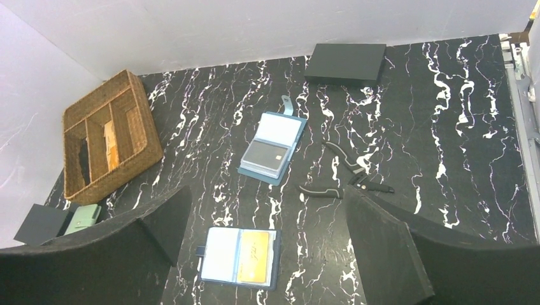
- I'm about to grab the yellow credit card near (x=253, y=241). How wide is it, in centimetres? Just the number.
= 5.1
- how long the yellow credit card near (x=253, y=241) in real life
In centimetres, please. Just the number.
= 8.6
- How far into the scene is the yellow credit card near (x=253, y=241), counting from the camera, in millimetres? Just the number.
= 510
